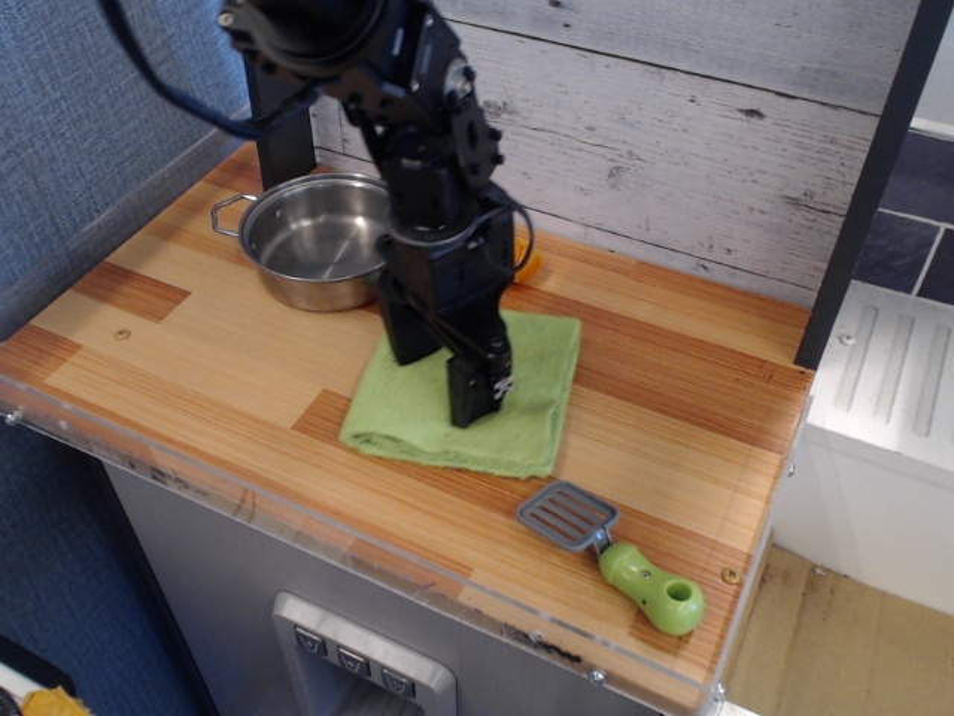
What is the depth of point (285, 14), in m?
0.26
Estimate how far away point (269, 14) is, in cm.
26.6
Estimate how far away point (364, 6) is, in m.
0.26
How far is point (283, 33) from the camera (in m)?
0.27
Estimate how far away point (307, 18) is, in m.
0.26
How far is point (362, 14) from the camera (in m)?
0.26
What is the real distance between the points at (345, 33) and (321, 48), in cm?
0.8
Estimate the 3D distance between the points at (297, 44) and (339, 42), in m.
0.01
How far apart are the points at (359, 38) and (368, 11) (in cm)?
0.8
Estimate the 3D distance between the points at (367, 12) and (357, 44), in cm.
1.0
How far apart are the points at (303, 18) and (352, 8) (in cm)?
1.5
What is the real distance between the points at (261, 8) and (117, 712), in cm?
20.9
